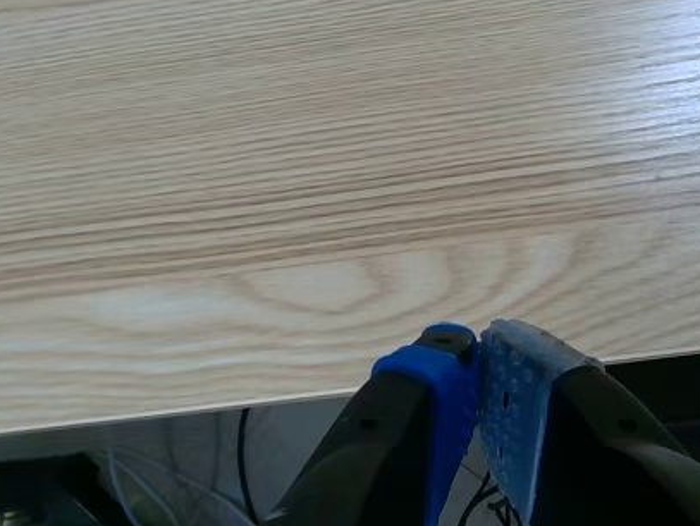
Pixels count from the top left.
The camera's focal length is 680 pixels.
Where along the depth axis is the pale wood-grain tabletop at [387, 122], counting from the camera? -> ~18.8 centimetres.
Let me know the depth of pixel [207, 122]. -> ~19.9 centimetres.
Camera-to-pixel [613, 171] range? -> ~17.3 centimetres.
